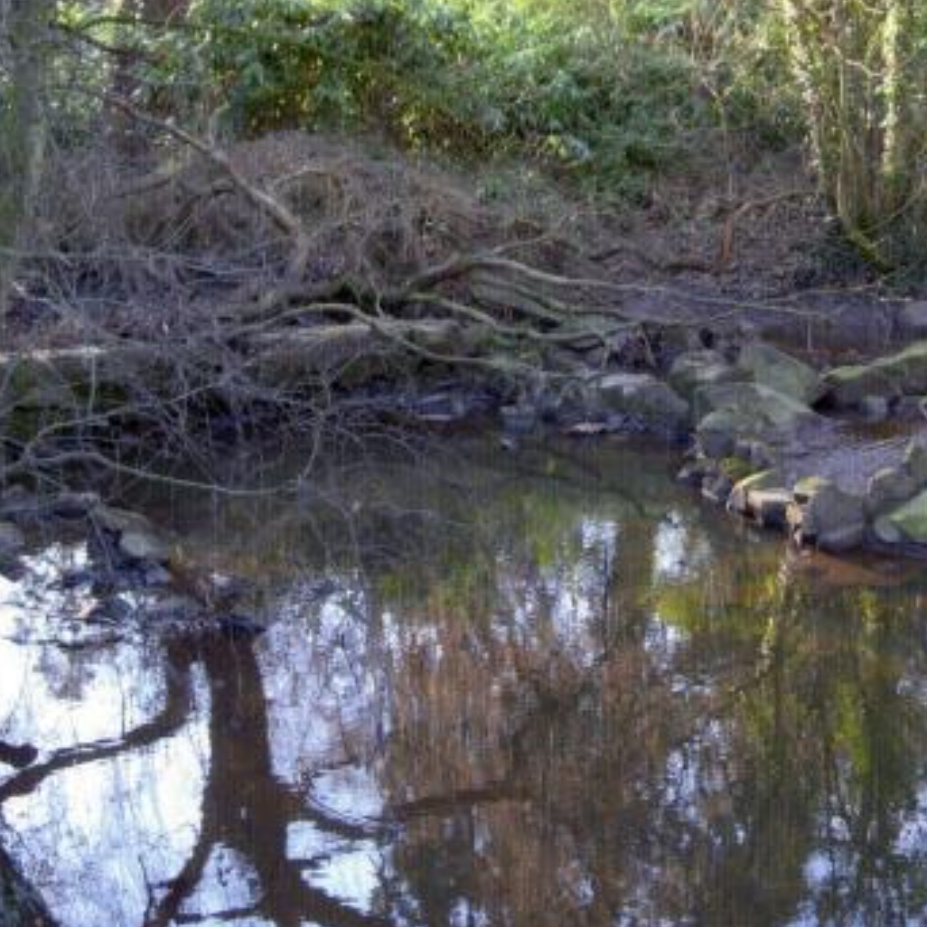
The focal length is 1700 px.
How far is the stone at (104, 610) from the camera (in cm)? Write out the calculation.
Endpoints: (83, 612), (133, 609)
Real span ≈ 26.5 cm
Apparent span = √((133 − 83)² + (612 − 609)²) = 50 px
Distance from the camera = focal length × real span / apparent span = 1700 × 26.5 / 50 = 901.0 cm
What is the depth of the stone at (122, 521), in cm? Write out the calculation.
Endpoints: (90, 514), (154, 530)
Real span ≈ 39.3 cm
Apparent span = √((154 − 90)² + (530 − 514)²) = 66 px
Distance from the camera = focal length × real span / apparent span = 1700 × 39.3 / 66 = 1012.3 cm
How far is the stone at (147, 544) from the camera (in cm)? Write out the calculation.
Endpoints: (118, 540), (169, 553)
Real span ≈ 31.0 cm
Apparent span = √((169 − 118)² + (553 − 540)²) = 53 px
Distance from the camera = focal length × real span / apparent span = 1700 × 31.0 / 53 = 994.3 cm
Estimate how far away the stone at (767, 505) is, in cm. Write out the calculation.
Endpoints: (747, 503), (793, 503)
Real span ≈ 30.7 cm
Apparent span = 793 − 747 = 46 px
Distance from the camera = focal length × real span / apparent span = 1700 × 30.7 / 46 = 1134.6 cm
